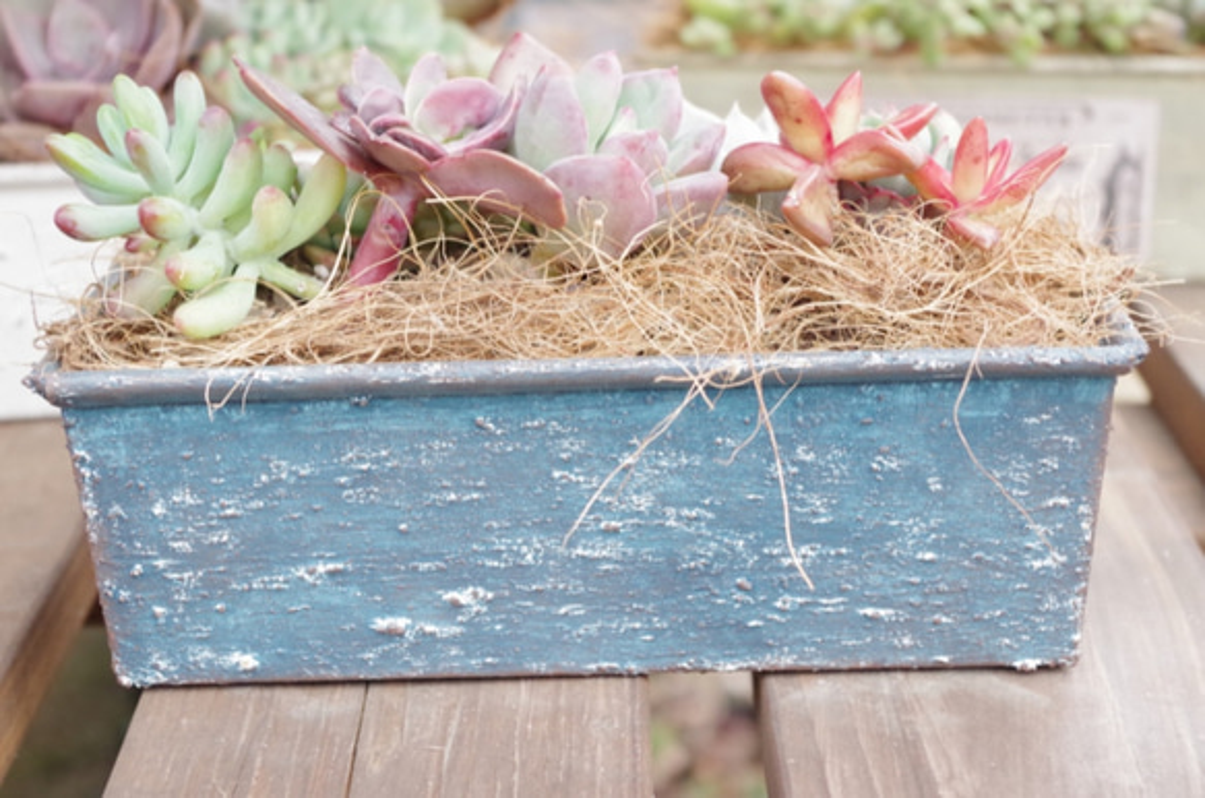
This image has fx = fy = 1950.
How far is the blue metal planter box at pixel (652,546) located from the succulent arrangement at pixel (495,168)?
[A] 0.7 inches
[B] 3.2 inches
[C] 1.5 inches
B
Please determine how far apart the surface at (468,315) and the surface at (416,598) are.
[A] 8.9 inches
[B] 2.3 inches
[C] 4.5 inches
B
Where along the depth axis is the succulent arrangement at pixel (495,168), counting from the camera?
[A] 22.0 inches
[B] 9.8 inches
[C] 14.7 inches
[D] 33.0 inches
C
